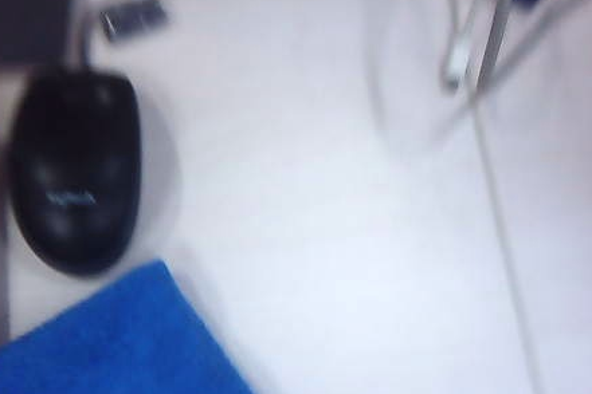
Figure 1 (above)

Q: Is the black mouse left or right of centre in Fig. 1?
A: left
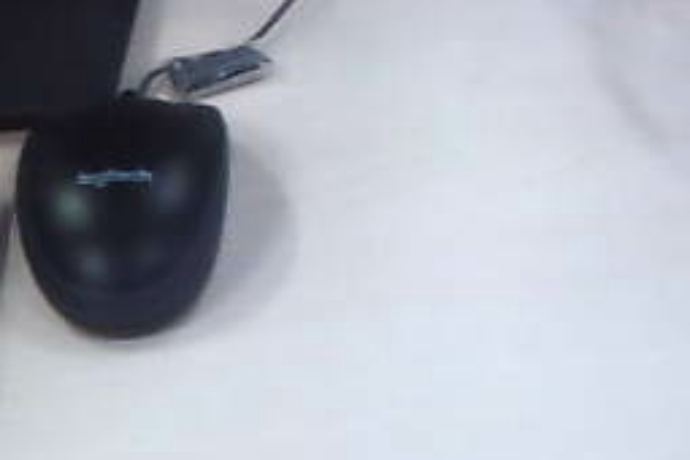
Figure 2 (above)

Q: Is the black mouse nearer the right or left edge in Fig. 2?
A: left
